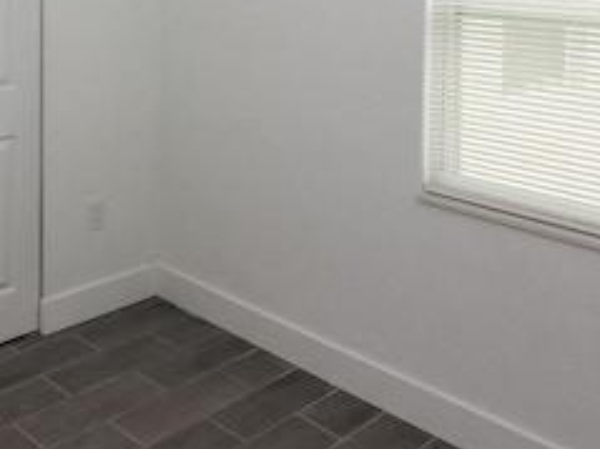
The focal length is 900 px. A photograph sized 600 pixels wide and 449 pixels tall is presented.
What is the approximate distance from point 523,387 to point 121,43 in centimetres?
201

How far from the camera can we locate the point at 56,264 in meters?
3.63

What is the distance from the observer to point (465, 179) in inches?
119

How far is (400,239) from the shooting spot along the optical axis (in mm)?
3167

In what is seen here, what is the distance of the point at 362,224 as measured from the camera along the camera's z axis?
3268mm

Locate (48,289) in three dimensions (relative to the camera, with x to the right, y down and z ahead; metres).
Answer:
(-1.02, 0.27, 3.62)

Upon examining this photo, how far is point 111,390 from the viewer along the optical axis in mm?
3265

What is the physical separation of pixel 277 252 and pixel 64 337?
0.93 m

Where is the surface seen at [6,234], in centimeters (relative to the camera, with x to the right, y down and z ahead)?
(-114, 4, 342)

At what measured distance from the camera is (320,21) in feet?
10.6

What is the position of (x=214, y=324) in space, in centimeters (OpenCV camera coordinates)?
(-37, 41, 385)

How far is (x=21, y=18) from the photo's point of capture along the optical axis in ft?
10.7

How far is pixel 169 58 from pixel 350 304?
1317 mm

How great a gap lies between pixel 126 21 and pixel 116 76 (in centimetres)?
24

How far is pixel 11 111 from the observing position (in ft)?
10.9

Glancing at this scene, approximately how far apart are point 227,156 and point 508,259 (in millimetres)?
1260

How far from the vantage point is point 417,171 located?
3.07 meters

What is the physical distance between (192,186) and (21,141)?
0.79 meters
